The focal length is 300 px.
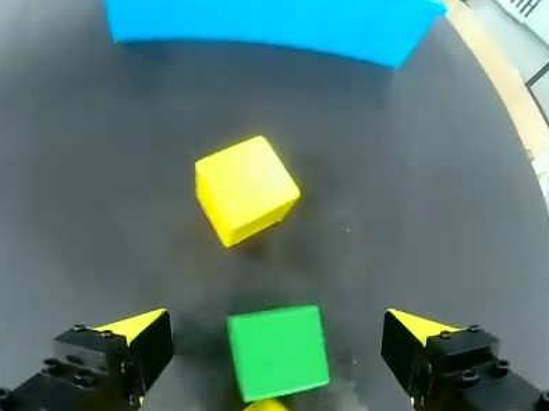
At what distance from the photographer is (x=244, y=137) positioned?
145 mm

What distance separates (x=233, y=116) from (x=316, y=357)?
12.0 centimetres

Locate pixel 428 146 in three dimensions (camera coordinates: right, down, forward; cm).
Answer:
(9.8, -3.8, 16.8)

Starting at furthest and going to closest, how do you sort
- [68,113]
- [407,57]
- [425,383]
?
[407,57]
[68,113]
[425,383]

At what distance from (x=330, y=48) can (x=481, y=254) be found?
0.170 m

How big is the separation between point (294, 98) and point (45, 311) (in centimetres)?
17.0

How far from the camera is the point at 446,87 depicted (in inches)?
7.91

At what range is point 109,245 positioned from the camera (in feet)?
0.372

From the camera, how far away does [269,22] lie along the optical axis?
162 millimetres

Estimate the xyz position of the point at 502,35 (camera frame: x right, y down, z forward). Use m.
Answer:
(2.470, -1.914, 2.097)

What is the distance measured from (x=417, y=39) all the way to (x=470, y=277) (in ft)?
0.546

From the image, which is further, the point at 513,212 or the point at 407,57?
the point at 407,57

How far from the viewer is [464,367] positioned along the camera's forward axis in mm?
60

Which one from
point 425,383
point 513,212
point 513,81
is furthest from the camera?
point 513,81

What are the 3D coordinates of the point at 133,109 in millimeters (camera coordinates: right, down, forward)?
(-76, -52, 139)

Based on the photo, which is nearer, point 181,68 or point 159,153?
point 159,153

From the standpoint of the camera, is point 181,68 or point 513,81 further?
point 513,81

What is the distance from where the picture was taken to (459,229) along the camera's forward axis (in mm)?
150

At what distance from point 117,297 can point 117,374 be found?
4.8cm

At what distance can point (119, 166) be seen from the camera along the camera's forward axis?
12.7 centimetres

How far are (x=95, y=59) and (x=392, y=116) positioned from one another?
0.644ft

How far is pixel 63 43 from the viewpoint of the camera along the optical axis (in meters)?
0.149

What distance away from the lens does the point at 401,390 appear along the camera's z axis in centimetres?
11.1
